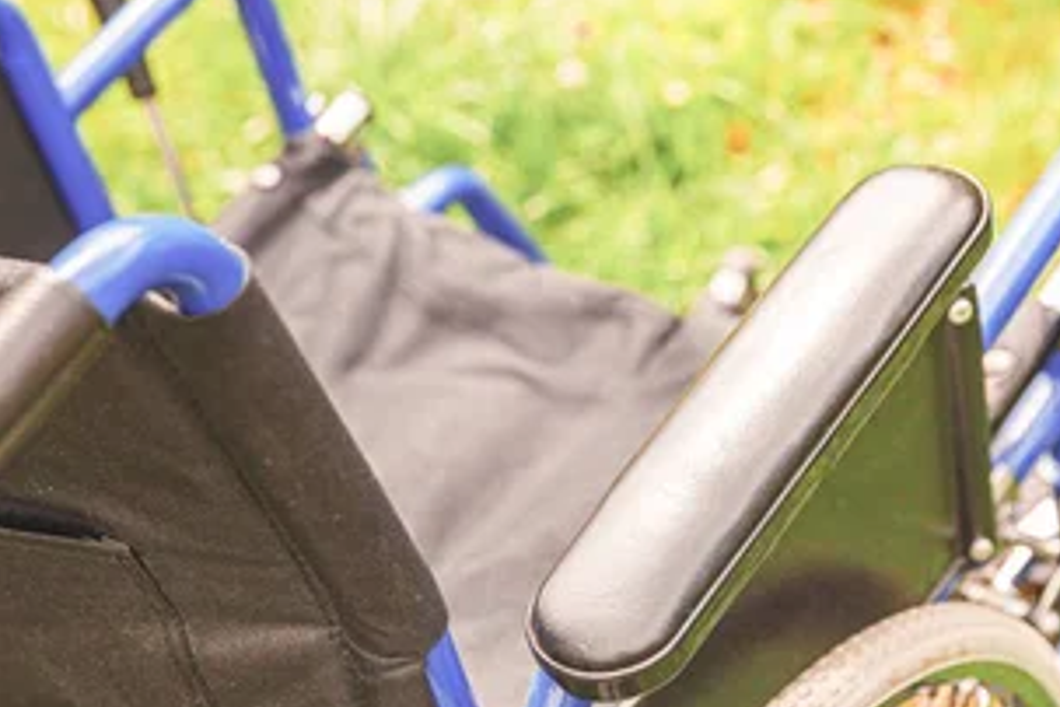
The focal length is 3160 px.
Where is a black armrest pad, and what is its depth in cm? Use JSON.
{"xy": [753, 435], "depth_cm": 128.5}
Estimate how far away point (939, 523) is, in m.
1.515
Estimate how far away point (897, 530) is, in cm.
148.3
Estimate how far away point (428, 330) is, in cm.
177.0
